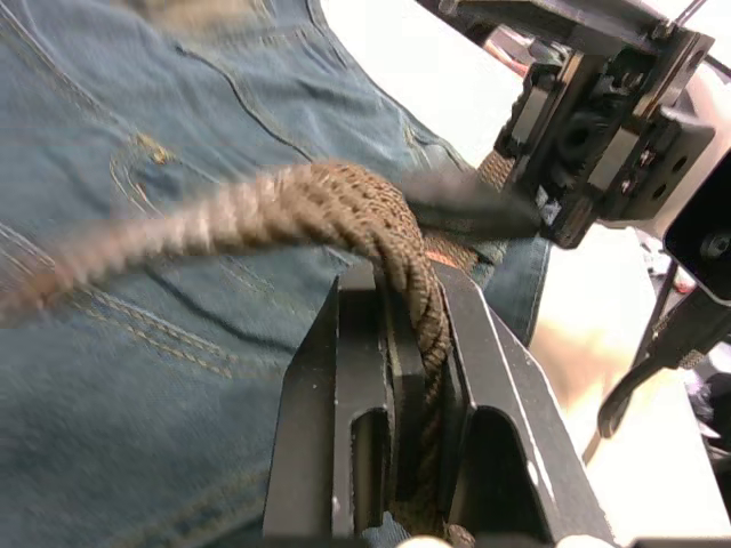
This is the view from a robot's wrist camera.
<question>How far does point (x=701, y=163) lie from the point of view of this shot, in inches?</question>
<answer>5.5</answer>
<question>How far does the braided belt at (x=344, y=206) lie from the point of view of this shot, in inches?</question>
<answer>2.7</answer>
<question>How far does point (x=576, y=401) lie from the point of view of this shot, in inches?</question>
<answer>11.0</answer>
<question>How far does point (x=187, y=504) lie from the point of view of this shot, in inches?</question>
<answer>5.4</answer>
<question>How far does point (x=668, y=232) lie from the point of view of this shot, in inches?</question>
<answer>5.2</answer>
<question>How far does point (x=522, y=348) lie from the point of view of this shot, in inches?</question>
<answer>2.6</answer>
